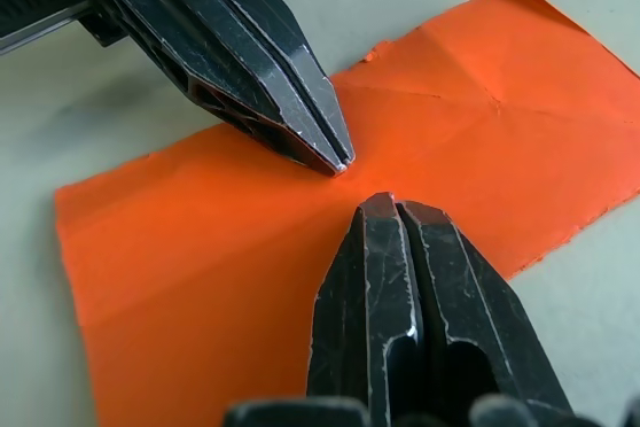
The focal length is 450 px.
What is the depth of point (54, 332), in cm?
9.8
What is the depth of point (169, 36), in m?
0.102
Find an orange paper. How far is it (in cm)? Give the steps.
Pixel: (498, 117)
Endpoints: (84, 337), (635, 75)
Span in the image = sqrt((635 - 84)**2 + (337 - 75)**2) = 610 px
Real span ~ 15.4 cm
Distance from the camera = focal length * real span / span in the image = 450 * 15.4 / 610 = 11.4 cm
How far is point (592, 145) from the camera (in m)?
0.112
